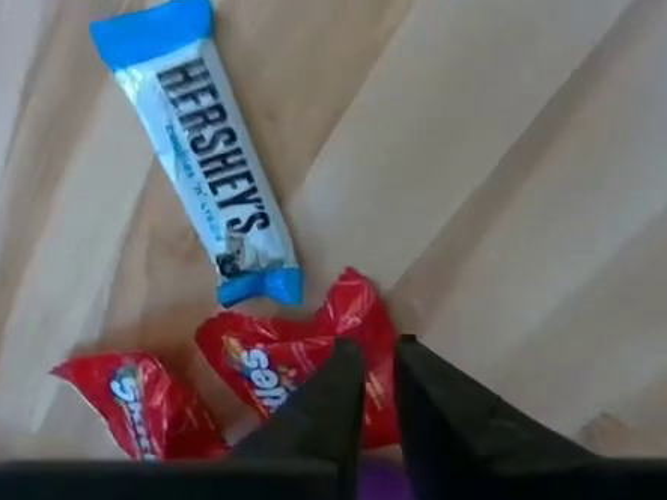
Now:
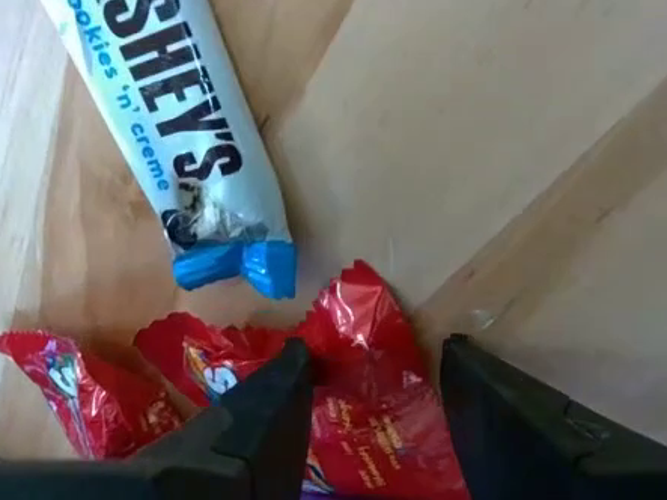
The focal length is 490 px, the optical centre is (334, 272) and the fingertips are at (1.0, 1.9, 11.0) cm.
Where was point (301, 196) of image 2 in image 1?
[303, 239]
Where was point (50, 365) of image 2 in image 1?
[112, 378]
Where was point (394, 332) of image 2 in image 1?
[374, 311]
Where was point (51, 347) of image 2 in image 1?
[115, 362]
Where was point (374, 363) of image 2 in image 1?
[363, 334]
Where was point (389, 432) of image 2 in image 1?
[373, 383]
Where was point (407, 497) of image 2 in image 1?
[387, 433]
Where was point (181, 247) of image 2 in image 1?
[226, 277]
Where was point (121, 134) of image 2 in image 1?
[193, 209]
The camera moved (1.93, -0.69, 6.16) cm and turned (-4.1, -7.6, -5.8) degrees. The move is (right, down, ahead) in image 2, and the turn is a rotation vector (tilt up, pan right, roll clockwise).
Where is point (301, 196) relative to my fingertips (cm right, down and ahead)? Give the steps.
In image 1: (303, 239)
Lens distortion: small
Without the rotation = (303, 239) rotated by (4.1, 7.6, 5.8) degrees = (373, 204)
Disparity in x = 373 - 301 = 72 px
Pixels from centre = 373 - 334 = 39 px
Depth = (focal length * move right - pixels from centre * move ahead) / disparity = (490 * 1.93 - 39 * 6.16) / 72 = (945.7 - 240.24) / 72 = 705.46 / 72 = 9.8 cm
Right of the camera = (x - centre x) * depth / focal length = (301 - 334) * 9.8 / 490 = -0.7 cm
Down from the camera = (y - centre y) * depth / focal length = (196 - 272) * 9.8 / 490 = -1.5 cm
From the fingertips = (right, down, depth) - fingertips = (-0.7, -1.5, 9.8) - (1.0, 1.9, 11.0) = (-1.7, -3.4, -1.2) cm
Between the fingers? no
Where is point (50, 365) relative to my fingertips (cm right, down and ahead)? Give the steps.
In image 1: (112, 378)
Lens distortion: small
Without the rotation = (112, 378) rotated by (4.1, 7.6, 5.8) degrees = (181, 319)
Disparity in x = 181 - 50 = 131 px
Pixels from centre = 181 - 334 = -153 px
Depth = (focal length * move right - pixels from centre * move ahead) / disparity = (490 * 1.93 - (-153) * 6.16) / 131 = (945.7 - (-942.48)) / 131 = 1888.18 / 131 = 14.4 cm
Right of the camera = (x - centre x) * depth / focal length = (50 - 334) * 14.4 / 490 = -8.3 cm
Down from the camera = (y - centre y) * depth / focal length = (365 - 272) * 14.4 / 490 = 2.7 cm
From the fingertips = (right, down, depth) - fingertips = (-8.3, 2.7, 14.4) - (1.0, 1.9, 11.0) = (-9.3, 0.8, 3.4) cm
Between the fingers? no
